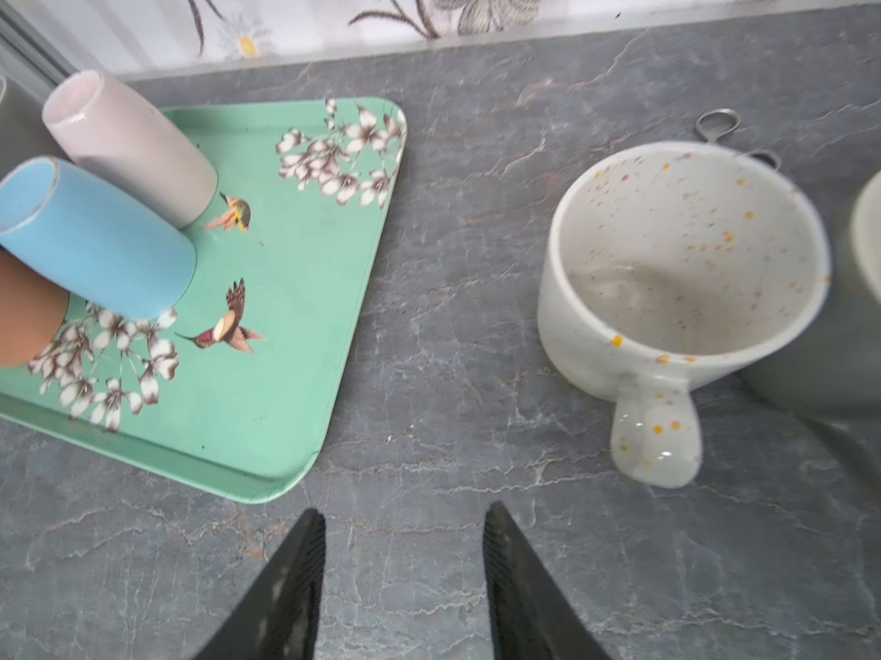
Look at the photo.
What does the arm have to do, in the gripper's frame, to bring its fingertips to the mug at (688,262)? (Unit: cm) Right by 15.2 cm, up by 2.3 cm, forward by 12.3 cm.
Question for the scene: gripper goes 7 cm ahead in its facing direction — is the blue cup at (64,218) still beyond it? Return a boolean. True
With respect to the TCP, which is closer, the handle at (654,441) or the tray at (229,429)? The handle.
Must the end effector translate rightward to align with the blue cup at (64,218)? Return a boolean. False
